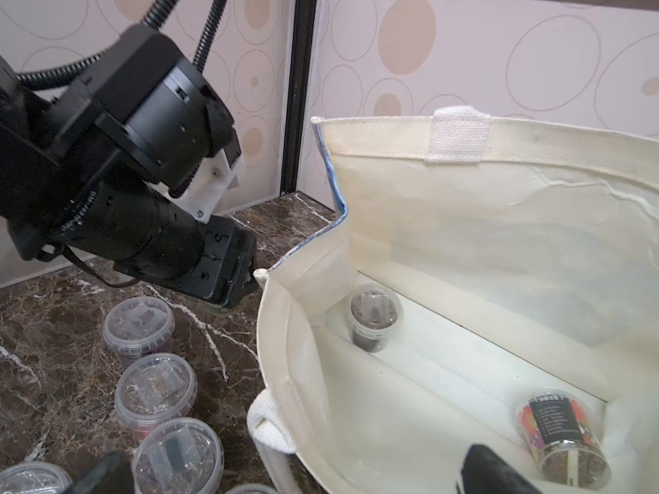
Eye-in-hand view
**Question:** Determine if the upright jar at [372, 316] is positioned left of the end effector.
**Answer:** nope

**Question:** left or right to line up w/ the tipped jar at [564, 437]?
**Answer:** The tipped jar at [564, 437]? right.

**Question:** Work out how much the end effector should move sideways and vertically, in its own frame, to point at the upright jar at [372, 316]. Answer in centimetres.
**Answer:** Move 9.0 centimeters to the right and 14.7 centimeters down.

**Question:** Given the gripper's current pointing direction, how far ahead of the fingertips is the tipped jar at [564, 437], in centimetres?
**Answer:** That'd be 16.1 centimeters.

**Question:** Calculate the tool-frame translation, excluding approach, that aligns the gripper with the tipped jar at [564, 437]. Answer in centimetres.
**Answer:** To center the tipped jar at [564, 437] on the tool axis, the gripper moves 25.0 centimeters to the right and 18.7 centimeters down.

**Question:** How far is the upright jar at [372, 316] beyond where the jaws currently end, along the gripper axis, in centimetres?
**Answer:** Approximately 29.1 centimeters.

